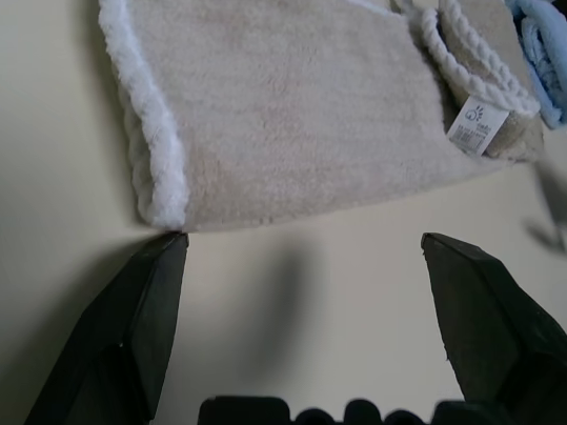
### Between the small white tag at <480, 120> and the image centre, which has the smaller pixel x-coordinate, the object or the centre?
the centre

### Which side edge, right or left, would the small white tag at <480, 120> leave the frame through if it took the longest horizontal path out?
left

